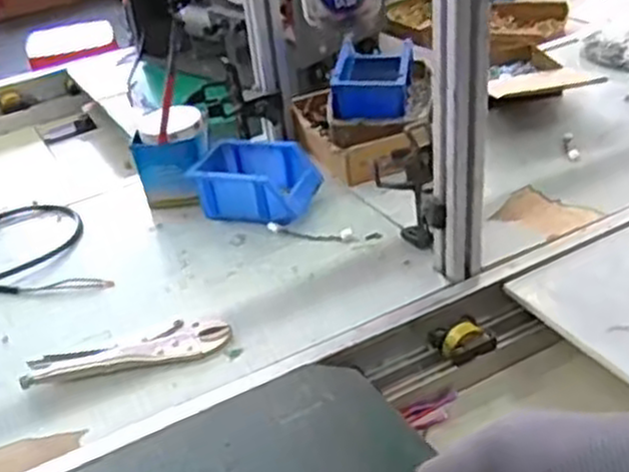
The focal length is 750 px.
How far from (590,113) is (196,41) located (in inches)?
30.39

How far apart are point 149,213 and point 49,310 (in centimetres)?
22.2

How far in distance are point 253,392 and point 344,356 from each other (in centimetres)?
12.3

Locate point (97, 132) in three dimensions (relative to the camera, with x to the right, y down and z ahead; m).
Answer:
(-0.440, -0.204, 1.555)

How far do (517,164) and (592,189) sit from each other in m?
0.12

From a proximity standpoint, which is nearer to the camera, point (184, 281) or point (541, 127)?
point (184, 281)

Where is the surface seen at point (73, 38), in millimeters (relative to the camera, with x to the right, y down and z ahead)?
(-783, -632, 2532)

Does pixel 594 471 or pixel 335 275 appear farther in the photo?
pixel 335 275

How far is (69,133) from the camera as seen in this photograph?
154.4cm

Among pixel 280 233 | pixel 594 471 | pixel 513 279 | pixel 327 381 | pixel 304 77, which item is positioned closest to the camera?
pixel 594 471

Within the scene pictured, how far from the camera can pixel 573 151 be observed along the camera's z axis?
3.520ft

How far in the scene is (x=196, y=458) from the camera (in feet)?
2.15

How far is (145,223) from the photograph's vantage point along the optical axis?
3.403ft

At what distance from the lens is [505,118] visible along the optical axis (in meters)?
1.19

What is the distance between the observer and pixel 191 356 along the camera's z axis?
0.77m

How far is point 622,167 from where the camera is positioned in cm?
105.8

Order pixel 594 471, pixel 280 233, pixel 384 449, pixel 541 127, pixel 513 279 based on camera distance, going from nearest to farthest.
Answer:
pixel 594 471
pixel 384 449
pixel 513 279
pixel 280 233
pixel 541 127

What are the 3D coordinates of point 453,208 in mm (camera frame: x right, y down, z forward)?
(148, -27, 804)

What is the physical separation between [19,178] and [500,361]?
1002 mm

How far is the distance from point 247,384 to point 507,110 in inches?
27.02

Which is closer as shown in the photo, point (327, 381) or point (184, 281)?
point (327, 381)

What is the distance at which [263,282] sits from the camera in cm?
89.2

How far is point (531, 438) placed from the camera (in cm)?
29.1
